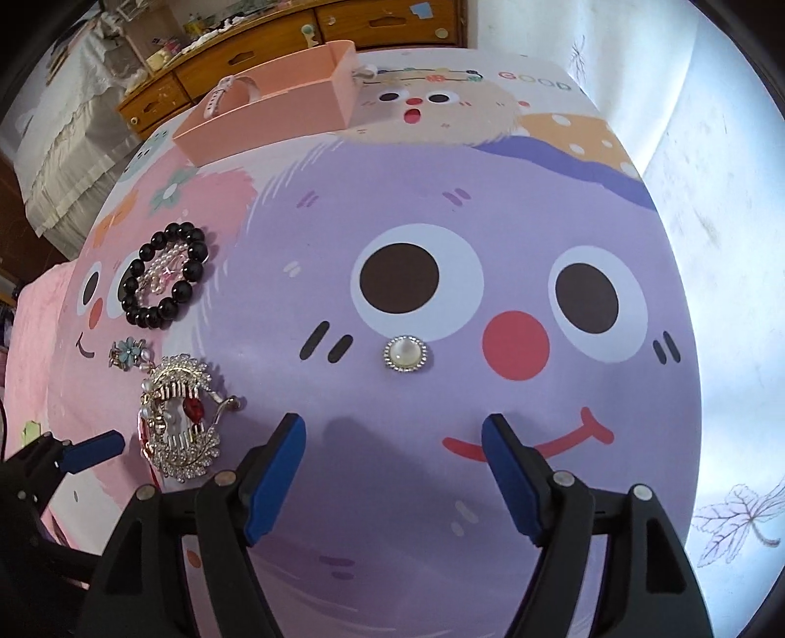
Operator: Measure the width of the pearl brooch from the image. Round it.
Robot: 0.02 metres
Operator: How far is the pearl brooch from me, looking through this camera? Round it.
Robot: 0.14 metres
